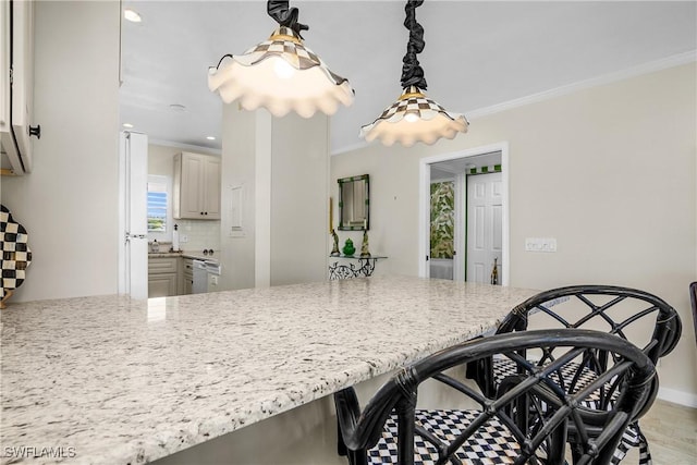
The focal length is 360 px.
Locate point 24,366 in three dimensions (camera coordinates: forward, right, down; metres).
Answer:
(0.65, -0.59, 0.24)

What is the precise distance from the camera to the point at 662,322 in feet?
3.12

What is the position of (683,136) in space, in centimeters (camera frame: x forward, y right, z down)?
(251, 234, -67)

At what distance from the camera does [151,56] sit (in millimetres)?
2639

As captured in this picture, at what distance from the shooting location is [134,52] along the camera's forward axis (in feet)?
8.54

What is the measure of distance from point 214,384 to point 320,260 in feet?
7.64

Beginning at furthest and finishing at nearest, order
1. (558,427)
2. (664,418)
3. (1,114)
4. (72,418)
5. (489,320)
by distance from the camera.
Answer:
(664,418), (489,320), (1,114), (558,427), (72,418)

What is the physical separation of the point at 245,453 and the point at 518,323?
825mm

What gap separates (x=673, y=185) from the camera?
2541mm

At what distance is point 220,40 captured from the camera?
2416 mm

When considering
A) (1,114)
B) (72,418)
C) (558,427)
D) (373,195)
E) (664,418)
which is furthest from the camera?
(373,195)

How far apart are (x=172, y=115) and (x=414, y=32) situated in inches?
131

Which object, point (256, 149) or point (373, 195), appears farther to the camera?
point (373, 195)

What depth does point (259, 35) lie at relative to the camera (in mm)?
2348

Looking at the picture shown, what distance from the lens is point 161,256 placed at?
4750 mm

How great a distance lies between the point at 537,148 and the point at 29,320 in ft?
11.7

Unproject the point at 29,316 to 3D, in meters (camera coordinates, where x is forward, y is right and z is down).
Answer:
(1.03, -0.92, 0.24)

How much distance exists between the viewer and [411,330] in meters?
0.93

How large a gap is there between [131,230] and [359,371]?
2.66 metres

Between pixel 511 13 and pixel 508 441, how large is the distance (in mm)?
2198

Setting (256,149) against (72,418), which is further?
(256,149)

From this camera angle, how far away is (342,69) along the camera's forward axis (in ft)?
9.13

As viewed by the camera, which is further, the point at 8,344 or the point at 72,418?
the point at 8,344
